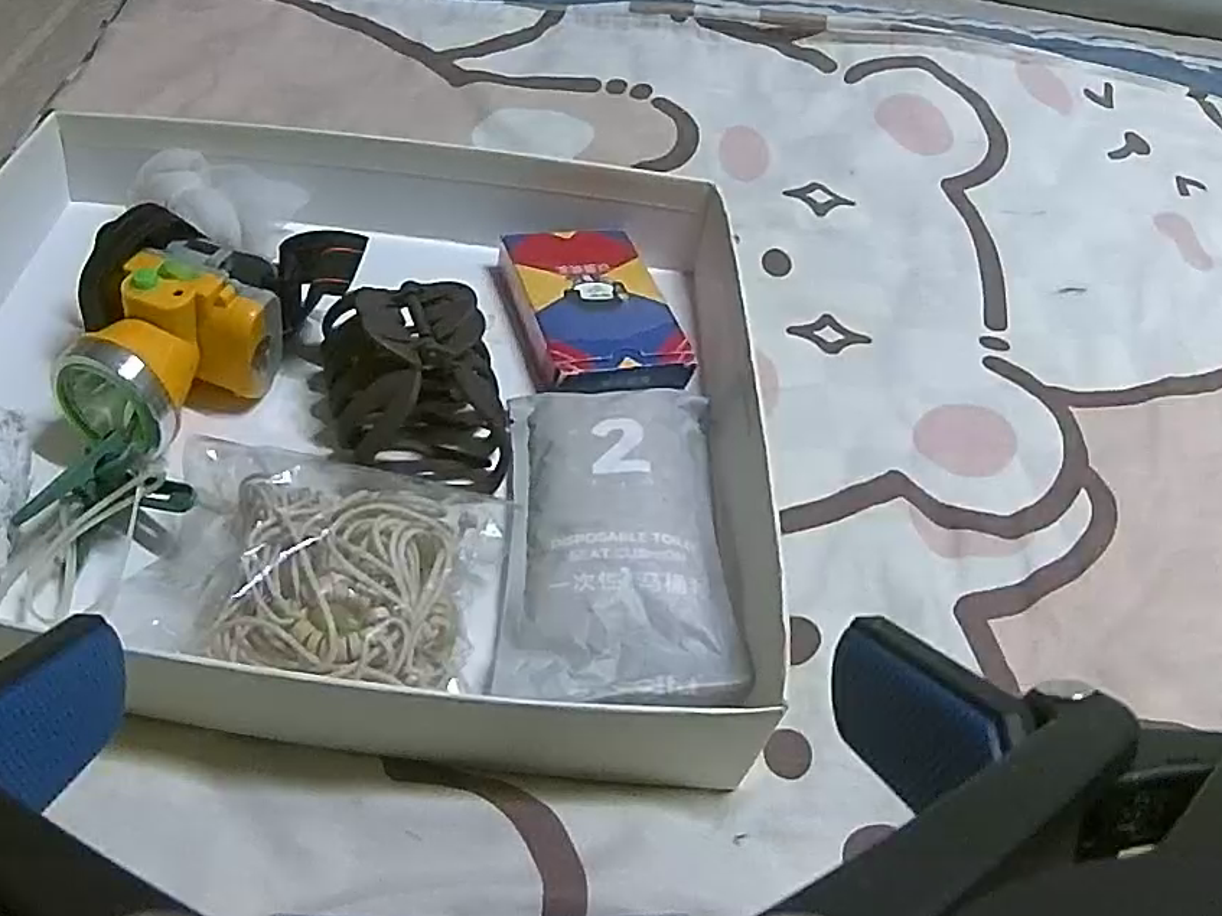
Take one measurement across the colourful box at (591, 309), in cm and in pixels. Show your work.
Actual size ≈ 6.5 cm
Opposite edges: (516, 314), (668, 305)
Size in pixels = √((668 - 516)² + (314 - 305)²) = 152 px
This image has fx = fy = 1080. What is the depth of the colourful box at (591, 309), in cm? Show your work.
Distance from the camera = focal length × actual size / size in pixels = 1080 × 6.5 / 152 = 46.2 cm
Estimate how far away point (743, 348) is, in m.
0.401
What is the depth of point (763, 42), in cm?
61.6
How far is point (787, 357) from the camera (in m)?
0.457
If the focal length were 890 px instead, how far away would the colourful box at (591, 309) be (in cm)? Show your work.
Distance from the camera = focal length × actual size / size in pixels = 890 × 6.5 / 152 = 38.1 cm
